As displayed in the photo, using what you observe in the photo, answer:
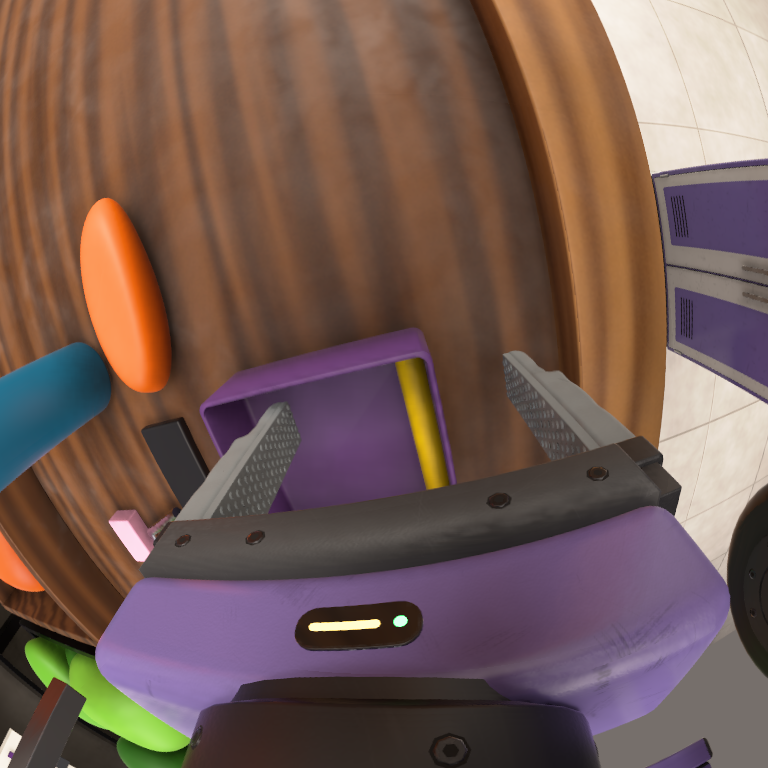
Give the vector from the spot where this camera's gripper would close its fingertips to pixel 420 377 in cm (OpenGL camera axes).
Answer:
(1.3, 1.1, -1.2)

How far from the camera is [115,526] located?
0.256 meters

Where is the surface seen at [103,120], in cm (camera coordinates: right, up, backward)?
(-19.1, 18.0, -15.3)

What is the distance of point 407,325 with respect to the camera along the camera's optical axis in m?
0.206

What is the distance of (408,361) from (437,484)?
0.082 meters

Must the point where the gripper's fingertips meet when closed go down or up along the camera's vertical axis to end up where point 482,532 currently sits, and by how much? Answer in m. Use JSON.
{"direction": "down", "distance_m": 0.018}

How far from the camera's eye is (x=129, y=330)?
0.168 m

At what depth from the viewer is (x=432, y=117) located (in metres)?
0.163

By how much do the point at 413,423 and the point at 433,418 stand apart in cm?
1.2

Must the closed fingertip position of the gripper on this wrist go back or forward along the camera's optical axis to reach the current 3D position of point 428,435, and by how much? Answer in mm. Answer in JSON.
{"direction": "forward", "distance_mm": 24}

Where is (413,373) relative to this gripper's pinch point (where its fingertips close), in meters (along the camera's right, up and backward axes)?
(0.009, 0.013, -0.010)

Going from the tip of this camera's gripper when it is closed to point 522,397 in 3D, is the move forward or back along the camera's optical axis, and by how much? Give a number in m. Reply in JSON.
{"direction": "back", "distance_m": 0.036}

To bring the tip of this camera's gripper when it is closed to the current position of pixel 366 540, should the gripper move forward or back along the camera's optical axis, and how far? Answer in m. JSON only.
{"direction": "back", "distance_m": 0.122}

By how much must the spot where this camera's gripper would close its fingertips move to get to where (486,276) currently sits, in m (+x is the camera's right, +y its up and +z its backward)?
(0.050, 0.068, -0.009)

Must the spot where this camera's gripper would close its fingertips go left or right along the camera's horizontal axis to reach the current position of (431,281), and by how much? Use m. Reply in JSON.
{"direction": "right", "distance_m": 0.019}

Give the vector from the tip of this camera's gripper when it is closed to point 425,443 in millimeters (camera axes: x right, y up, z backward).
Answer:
(17, -27, -26)

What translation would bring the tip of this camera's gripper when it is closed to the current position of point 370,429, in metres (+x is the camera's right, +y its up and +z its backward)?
(-0.015, -0.020, -0.041)

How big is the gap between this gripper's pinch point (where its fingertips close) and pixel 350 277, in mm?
72

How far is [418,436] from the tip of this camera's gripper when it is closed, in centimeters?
3.7
